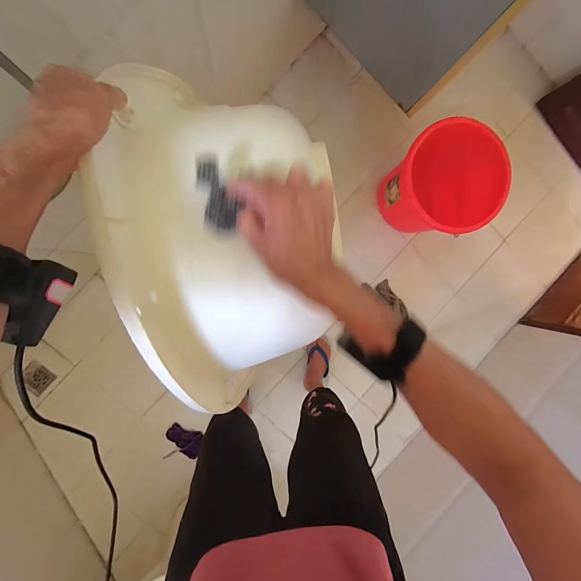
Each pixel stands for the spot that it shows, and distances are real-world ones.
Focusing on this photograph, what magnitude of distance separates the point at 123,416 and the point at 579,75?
2086 millimetres

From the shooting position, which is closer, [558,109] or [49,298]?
[49,298]

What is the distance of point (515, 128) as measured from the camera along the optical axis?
109.1cm

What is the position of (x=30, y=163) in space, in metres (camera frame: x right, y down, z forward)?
(-0.186, -0.091, 0.200)

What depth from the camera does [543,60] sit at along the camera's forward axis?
105.7 centimetres

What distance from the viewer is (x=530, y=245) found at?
1.180 m

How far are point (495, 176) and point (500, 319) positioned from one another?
61.0 centimetres

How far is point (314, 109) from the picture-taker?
3.741 ft

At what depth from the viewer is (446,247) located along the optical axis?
111.4cm

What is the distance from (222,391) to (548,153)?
4.876 feet

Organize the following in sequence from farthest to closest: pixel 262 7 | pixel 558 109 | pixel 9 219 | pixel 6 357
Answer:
pixel 558 109
pixel 6 357
pixel 262 7
pixel 9 219

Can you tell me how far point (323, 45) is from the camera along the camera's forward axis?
3.262 feet

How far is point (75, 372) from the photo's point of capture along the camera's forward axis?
1021 mm

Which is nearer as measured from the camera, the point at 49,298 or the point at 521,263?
the point at 49,298

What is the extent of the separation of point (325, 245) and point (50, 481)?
54.00 inches

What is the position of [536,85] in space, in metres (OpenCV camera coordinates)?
(0.963, -0.803, 1.092)

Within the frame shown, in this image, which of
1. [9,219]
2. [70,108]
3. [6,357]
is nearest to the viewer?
[9,219]

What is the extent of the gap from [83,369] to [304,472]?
2.994ft

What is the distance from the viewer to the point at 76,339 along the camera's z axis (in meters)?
1.026

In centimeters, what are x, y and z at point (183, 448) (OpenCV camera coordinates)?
(-38.8, 57.0, 101.0)

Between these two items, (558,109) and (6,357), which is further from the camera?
(558,109)

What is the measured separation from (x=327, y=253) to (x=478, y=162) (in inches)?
34.80

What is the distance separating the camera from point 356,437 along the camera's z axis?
2.141 ft
